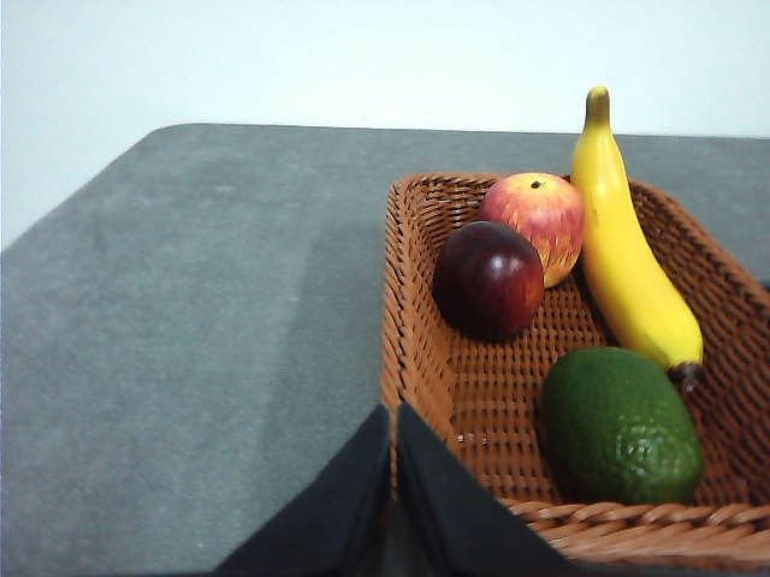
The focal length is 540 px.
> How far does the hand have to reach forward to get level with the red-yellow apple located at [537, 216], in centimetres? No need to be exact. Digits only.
22
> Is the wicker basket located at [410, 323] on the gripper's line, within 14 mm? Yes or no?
No
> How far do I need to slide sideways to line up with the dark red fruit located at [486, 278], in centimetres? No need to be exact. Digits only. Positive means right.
5
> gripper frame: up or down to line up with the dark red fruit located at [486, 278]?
down
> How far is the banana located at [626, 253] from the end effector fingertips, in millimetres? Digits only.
257
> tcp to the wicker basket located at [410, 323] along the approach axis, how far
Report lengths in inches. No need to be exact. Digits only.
5
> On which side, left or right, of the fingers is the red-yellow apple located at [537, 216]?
right
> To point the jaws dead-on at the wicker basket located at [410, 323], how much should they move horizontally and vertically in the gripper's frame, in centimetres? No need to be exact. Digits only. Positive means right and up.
[1, -3]
